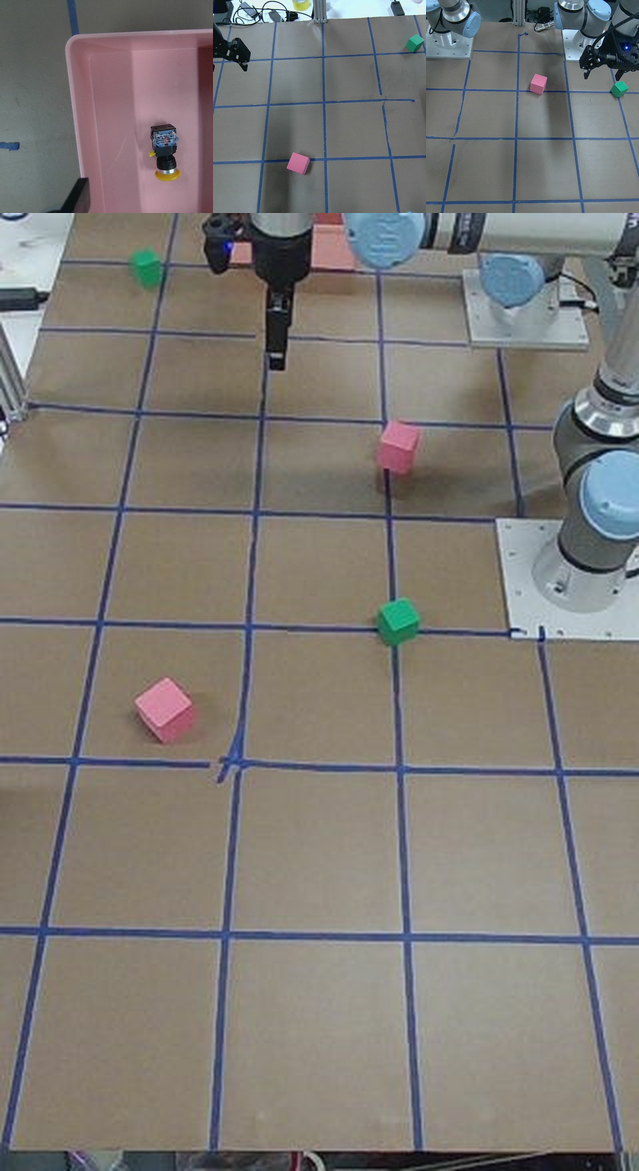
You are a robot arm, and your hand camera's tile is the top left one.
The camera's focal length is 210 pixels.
- left-right and up-down from the tool axis to the pink bin at (78,110): left by 70mm and up by 49mm
- tool tip to the pink bin at (78,110) along axis: 55mm
- required lateral move for the button at (165,153): right
- the button at (165,153) ahead of fingertips along the gripper's axis: 131mm
